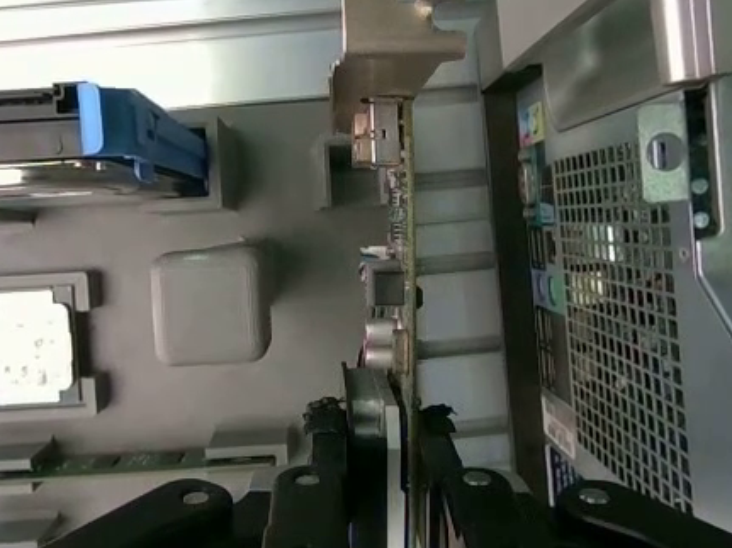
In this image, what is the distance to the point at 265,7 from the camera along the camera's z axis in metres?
0.305

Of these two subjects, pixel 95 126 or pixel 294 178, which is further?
pixel 294 178

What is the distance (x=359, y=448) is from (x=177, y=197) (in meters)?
0.164

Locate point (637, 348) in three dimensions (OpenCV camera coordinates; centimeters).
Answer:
(8.2, 2.2, 20.6)

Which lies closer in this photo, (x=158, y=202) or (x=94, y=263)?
(x=158, y=202)

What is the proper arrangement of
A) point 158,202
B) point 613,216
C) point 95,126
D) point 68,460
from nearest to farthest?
point 95,126
point 613,216
point 158,202
point 68,460

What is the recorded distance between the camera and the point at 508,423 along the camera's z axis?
1.035 feet

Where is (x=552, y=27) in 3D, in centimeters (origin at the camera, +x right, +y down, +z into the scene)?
(5.8, -7.6, 20.4)

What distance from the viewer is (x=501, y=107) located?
0.295 metres

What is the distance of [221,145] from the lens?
10.68 inches

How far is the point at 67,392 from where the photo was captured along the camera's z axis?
0.972ft

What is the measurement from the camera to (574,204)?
0.242 metres

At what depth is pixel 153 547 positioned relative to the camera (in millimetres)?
90

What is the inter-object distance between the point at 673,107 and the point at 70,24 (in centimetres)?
26.7

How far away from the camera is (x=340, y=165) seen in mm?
291

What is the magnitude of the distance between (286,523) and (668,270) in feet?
0.431

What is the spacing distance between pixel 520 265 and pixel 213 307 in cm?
17.1

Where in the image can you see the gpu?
(398,258)
